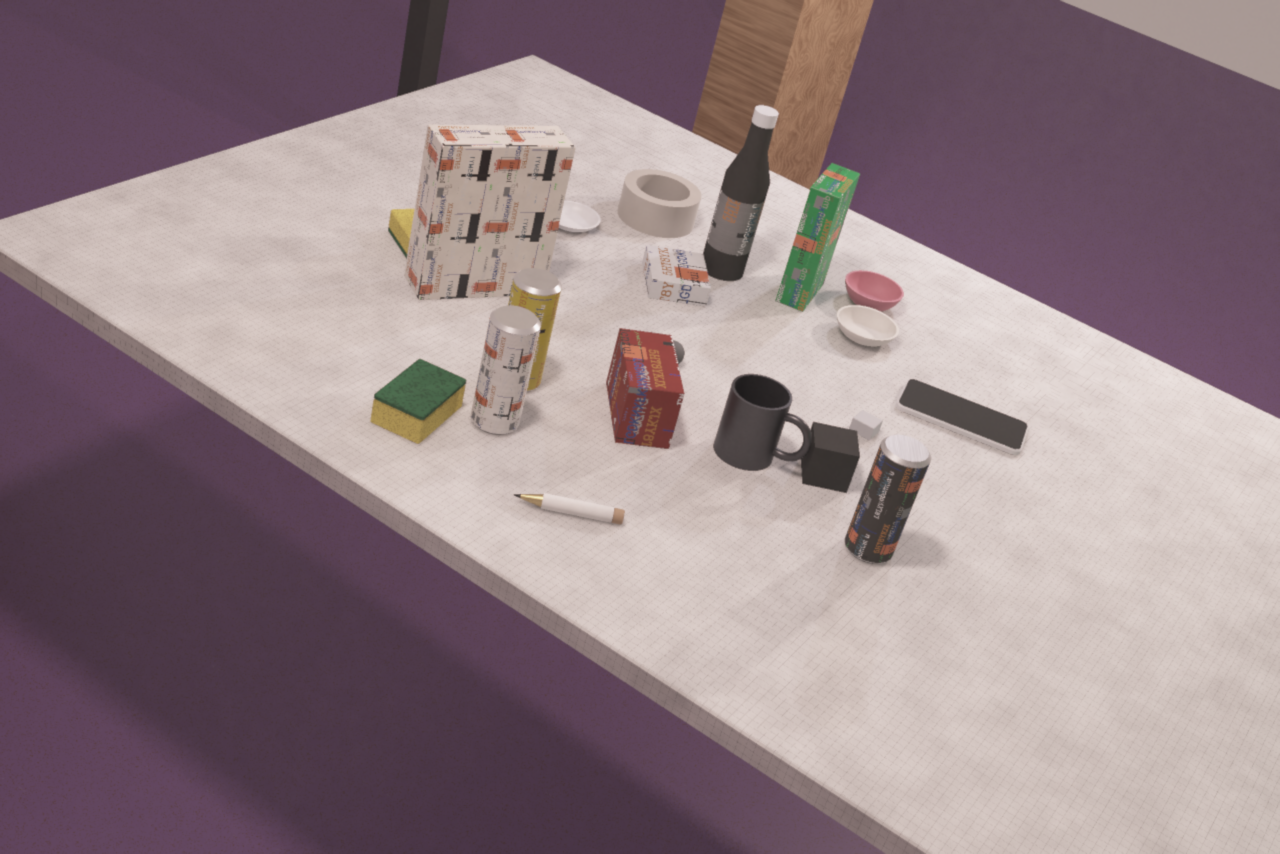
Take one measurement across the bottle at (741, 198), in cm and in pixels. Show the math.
Actual size ≈ 23.7 cm
Edge pixels: (718, 279), (768, 107)
Size in pixels = √((768 - 718)² + (279 - 107)²) = 179 px
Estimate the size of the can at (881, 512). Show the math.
Actual size ≈ 14.1 cm
Edge pixels: (862, 560), (911, 437)
Size in pixels = √((911 - 862)² + (560 - 437)²) = 132 px
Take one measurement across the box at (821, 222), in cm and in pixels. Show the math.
Actual size ≈ 19.0 cm
Edge pixels: (793, 307), (840, 166)
Size in pixels = √((840 - 793)² + (307 - 166)²) = 149 px
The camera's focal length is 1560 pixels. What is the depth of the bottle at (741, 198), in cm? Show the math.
Distance = focal length × actual size / size in pixels = 1560 × 23.7 / 179 = 206.5 cm
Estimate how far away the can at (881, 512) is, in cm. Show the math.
Distance = focal length × actual size / size in pixels = 1560 × 14.1 / 132 = 166.6 cm
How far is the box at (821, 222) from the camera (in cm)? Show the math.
Distance = focal length × actual size / size in pixels = 1560 × 19.0 / 149 = 198.9 cm
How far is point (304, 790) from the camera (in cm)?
208.0
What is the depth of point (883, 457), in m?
1.56
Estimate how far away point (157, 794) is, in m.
2.02
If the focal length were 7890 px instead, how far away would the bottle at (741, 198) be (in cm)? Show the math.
Distance = focal length × actual size / size in pixels = 7890 × 23.7 / 179 = 1044.7 cm
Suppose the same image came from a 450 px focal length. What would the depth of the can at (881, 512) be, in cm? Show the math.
Distance = focal length × actual size / size in pixels = 450 × 14.1 / 132 = 48.1 cm
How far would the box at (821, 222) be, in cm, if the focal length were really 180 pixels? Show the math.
Distance = focal length × actual size / size in pixels = 180 × 19.0 / 149 = 23.0 cm
